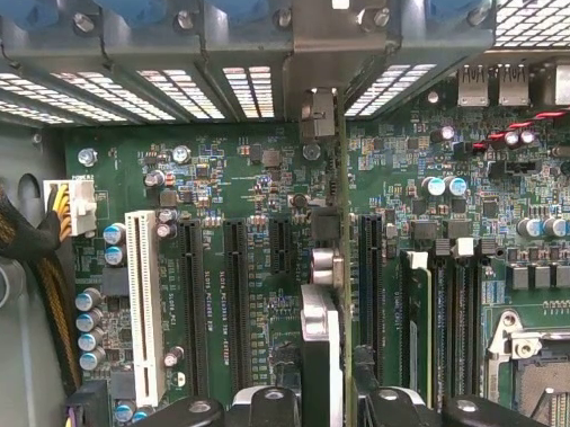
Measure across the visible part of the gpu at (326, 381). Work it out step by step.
Physical size ≈ 1.2 cm
Edges: (302, 382), (342, 381)
Size in the image = sqrt((342 - 302)^2 + (382 - 381)^2) = 40 px
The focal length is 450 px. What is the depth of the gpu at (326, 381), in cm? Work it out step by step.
Distance = focal length * physical size / size in the image = 450 * 1.2 / 40 = 13.5 cm
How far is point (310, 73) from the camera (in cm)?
11.0
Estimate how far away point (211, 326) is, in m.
0.21
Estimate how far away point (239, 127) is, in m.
0.20
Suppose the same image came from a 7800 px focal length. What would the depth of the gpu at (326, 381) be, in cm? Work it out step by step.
Distance = focal length * physical size / size in the image = 7800 * 1.2 / 40 = 234.0 cm
